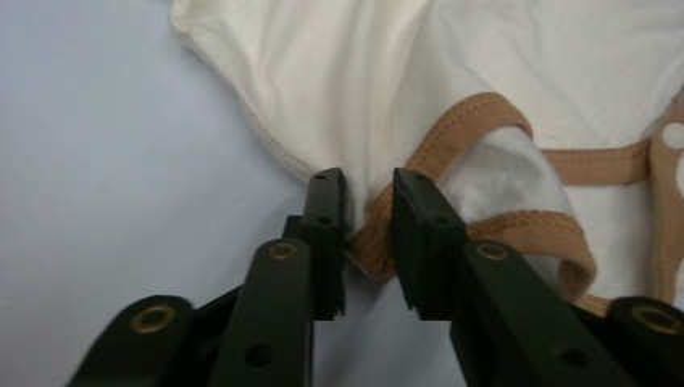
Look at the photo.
distance camera the surface at (225, 253)
Report lengths in cm. A rough figure will do. Answer in JSON.
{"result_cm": 11}
Along the viewing direction, how far away is the bodysuit at pixel (484, 65) in cm? A rough figure will do. Answer in JSON.
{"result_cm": 13}
The surface at (378, 303) — depth in cm? A rough figure will do. Answer in JSON.
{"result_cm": 10}
